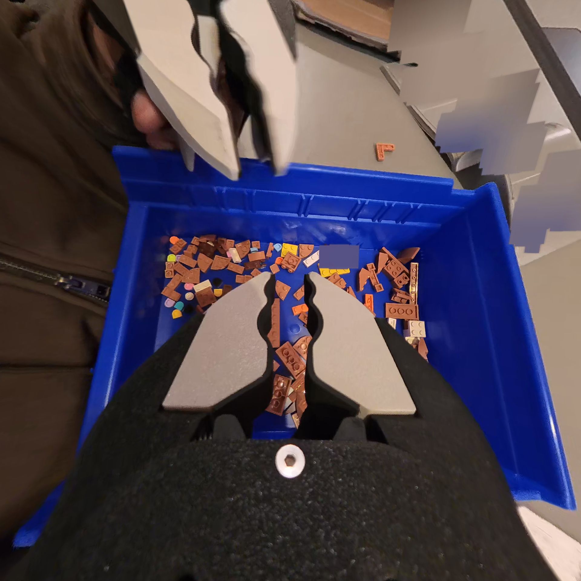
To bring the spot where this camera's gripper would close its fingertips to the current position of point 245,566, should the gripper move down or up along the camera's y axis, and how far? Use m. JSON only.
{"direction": "down", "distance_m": 0.051}

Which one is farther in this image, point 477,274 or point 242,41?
point 477,274

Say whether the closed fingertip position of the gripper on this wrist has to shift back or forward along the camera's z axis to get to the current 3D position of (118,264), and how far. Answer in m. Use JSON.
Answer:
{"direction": "forward", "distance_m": 0.037}

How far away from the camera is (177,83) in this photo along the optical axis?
0.318ft

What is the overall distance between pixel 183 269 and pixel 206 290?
31 mm

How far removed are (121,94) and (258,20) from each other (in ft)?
0.262

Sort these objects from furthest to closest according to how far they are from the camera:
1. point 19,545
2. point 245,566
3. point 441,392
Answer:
point 19,545 > point 441,392 > point 245,566

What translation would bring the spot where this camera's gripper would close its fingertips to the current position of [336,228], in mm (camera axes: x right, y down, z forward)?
(44, -52, 90)

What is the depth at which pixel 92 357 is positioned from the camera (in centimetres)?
18.6

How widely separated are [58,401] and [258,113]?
0.220 m

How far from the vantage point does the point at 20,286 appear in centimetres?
15.3

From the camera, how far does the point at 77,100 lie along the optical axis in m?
0.185

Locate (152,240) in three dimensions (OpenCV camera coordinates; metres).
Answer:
(-0.117, -0.042, 0.206)

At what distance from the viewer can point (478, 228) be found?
19.7 centimetres

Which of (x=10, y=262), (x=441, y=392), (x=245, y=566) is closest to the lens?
(x=245, y=566)

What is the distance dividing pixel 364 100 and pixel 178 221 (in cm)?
30.9

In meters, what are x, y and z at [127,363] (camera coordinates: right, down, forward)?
(-0.116, 0.052, 0.174)

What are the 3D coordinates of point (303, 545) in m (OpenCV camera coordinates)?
(0.002, 0.042, 0.040)

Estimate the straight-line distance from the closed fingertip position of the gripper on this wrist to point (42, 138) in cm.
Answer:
20.7

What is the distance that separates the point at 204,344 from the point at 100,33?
0.704ft

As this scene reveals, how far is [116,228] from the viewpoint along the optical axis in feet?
0.712

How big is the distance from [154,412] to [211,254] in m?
0.196

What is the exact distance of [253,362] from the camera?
2.99 inches

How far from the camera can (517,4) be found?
439 millimetres

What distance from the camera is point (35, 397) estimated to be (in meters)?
0.155

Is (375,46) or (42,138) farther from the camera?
(375,46)

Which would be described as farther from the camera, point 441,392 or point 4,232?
point 4,232
